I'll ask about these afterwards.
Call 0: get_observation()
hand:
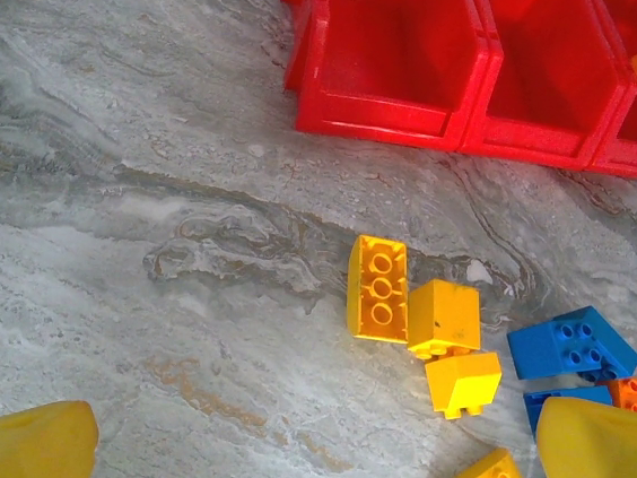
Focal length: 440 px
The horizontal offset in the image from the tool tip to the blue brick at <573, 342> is 16.2 cm right.
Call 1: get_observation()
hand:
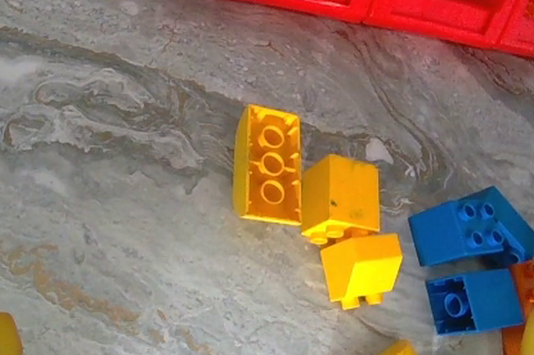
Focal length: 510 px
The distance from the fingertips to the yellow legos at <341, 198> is 18.0 cm.
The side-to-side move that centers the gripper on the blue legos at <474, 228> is 12.1 cm right.
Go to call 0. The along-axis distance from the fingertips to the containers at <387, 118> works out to 24.0 cm.
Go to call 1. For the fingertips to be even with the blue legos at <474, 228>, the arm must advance 17.7 cm.
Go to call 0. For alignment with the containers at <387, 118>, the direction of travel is right.
